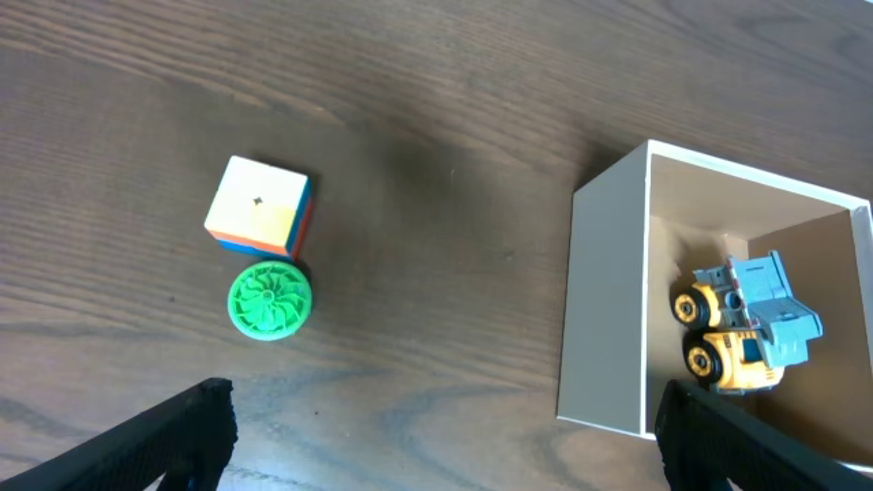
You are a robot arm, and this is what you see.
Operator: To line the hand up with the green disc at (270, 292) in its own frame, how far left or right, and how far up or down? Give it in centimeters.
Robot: Left: 10.9 cm and down: 8.0 cm.
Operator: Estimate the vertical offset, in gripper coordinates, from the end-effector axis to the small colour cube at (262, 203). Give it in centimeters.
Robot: Down: 2.5 cm.
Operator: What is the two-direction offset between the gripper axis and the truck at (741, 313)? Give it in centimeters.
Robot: Right: 22.1 cm and down: 11.4 cm.
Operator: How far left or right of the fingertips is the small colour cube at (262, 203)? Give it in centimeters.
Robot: Left: 11.0 cm.
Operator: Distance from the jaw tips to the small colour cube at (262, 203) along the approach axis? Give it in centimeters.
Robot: About 18.7 cm.
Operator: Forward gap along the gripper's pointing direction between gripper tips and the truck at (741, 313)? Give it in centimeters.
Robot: About 19.7 cm.
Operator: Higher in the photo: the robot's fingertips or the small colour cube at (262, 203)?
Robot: The small colour cube at (262, 203).
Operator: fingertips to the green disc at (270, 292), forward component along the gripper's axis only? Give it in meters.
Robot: About 0.172 m.
